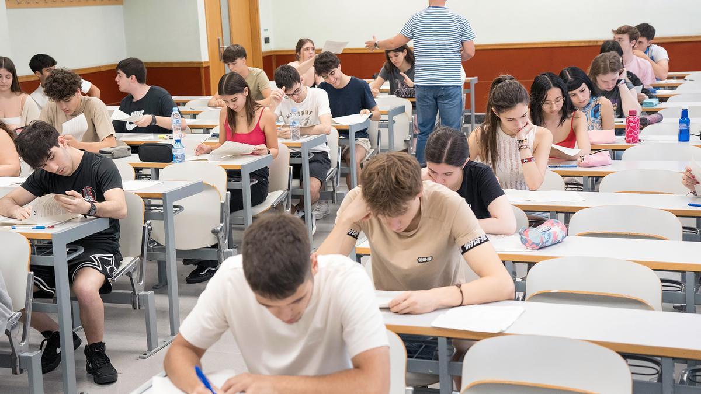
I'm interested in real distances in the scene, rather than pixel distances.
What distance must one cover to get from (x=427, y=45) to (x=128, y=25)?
226 inches

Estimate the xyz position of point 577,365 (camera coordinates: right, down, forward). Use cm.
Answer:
(57, 42, 186)

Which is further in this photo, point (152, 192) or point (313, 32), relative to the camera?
point (313, 32)

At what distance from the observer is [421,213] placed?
244cm

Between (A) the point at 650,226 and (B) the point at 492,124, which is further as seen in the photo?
(B) the point at 492,124

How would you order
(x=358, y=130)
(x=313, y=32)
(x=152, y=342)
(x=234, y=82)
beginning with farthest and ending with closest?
(x=313, y=32) → (x=358, y=130) → (x=234, y=82) → (x=152, y=342)

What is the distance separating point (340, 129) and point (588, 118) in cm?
202

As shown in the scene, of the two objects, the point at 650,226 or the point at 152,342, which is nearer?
the point at 650,226

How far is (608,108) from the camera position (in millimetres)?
5230

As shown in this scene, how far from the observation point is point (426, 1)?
11.2 meters

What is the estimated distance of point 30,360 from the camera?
2979 millimetres

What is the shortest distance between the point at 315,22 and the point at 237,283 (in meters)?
10.5

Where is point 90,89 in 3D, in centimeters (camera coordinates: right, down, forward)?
(-232, -96, 662)

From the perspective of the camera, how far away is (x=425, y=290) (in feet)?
7.68

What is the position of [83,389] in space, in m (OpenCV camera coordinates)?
(-1.21, 0.87, 3.36)

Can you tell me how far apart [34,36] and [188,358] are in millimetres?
7789

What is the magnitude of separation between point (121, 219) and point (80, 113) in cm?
164

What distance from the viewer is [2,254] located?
10.1 ft

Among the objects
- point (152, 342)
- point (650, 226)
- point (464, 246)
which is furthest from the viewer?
point (152, 342)

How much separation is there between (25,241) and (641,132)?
4.20 meters

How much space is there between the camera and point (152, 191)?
382 centimetres

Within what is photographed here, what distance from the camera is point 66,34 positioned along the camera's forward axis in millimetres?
9062

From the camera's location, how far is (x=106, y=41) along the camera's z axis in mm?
10055
